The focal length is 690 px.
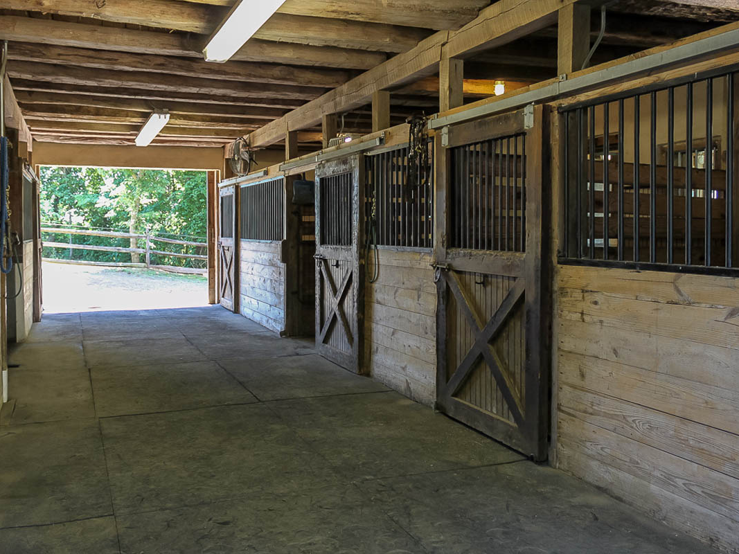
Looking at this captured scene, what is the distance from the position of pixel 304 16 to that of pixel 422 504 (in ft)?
10.0

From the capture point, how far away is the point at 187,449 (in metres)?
3.59

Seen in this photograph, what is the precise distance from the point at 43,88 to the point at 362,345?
380cm

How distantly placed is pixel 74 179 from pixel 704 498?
22.4m

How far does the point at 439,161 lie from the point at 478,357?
124cm

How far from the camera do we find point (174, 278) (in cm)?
1473

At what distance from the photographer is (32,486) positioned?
3.07 meters

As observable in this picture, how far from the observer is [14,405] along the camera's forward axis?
447cm

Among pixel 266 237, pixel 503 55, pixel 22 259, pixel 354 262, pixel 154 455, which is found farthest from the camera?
pixel 266 237

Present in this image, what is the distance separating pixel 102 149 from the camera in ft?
32.7

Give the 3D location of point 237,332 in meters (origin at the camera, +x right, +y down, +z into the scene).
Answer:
(-1.45, 0.62, 7.59)

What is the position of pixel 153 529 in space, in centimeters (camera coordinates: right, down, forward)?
(-82, 96, 262)

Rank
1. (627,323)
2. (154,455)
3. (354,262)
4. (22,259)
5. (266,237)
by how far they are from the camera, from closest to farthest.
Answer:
1. (627,323)
2. (154,455)
3. (354,262)
4. (22,259)
5. (266,237)

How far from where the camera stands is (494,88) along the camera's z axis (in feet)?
18.8

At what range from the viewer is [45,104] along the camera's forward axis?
7291mm

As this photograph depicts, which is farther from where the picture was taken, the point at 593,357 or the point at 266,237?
the point at 266,237

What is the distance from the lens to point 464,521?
2.71 metres

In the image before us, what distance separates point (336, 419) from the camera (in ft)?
13.7

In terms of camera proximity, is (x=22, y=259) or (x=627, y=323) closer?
(x=627, y=323)

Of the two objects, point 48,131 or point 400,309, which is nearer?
point 400,309

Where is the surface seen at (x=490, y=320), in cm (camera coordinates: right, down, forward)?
(66, 24, 374)

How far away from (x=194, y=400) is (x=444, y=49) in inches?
110

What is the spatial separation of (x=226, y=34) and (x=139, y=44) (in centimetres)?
90
